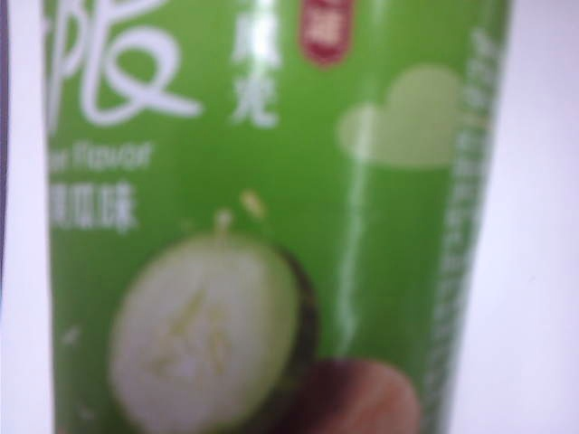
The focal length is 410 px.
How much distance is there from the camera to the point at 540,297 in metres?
0.21

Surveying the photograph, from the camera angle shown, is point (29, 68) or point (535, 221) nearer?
point (535, 221)

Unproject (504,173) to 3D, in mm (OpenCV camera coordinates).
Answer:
(113, -24, 224)

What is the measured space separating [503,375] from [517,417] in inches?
0.84

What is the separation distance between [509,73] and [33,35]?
12.43 inches

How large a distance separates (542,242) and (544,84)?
0.09 m

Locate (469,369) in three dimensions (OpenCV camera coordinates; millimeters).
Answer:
(90, 80, 217)

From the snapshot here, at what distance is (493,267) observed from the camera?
22.0cm

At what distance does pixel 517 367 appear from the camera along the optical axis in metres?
0.21

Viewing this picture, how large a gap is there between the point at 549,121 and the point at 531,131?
1.1 cm

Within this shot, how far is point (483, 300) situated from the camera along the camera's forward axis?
220 mm

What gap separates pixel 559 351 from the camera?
0.21 meters

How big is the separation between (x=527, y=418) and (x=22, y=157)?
347 mm

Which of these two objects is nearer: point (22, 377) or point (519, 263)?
point (519, 263)

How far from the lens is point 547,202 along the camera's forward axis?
21.9 centimetres

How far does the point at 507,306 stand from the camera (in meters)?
0.22

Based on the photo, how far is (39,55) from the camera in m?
0.29

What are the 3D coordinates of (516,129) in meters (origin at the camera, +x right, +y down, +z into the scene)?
(0.120, -0.048, 0.225)

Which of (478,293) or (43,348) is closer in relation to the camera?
(478,293)

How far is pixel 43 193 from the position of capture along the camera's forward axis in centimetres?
27.7

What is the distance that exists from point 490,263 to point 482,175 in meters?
0.05
